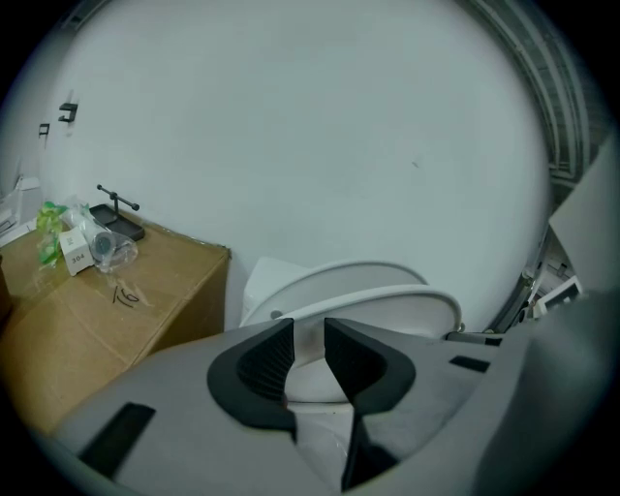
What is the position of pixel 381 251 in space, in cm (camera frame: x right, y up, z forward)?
(20.7, -0.9, 39.6)

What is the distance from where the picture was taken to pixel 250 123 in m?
0.254

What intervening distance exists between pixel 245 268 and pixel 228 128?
14.14 inches

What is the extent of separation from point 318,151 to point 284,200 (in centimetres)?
13.5

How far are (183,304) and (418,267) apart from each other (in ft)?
2.063

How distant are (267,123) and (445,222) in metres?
0.581

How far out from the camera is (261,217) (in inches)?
13.37

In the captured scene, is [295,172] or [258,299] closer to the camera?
[258,299]

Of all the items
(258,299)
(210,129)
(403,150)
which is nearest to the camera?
(258,299)

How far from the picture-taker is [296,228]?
1.165ft

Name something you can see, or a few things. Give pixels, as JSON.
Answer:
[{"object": "white seat", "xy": [407, 295]}]

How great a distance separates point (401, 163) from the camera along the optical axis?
308 mm

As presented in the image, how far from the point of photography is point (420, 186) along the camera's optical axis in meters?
0.332

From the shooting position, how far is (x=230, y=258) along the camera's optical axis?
14.81 inches

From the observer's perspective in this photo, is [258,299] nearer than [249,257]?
Yes

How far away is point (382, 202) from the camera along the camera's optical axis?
0.344m

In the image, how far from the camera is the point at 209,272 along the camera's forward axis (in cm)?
27.6

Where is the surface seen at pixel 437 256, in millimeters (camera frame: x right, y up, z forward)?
(456, -29, 423)
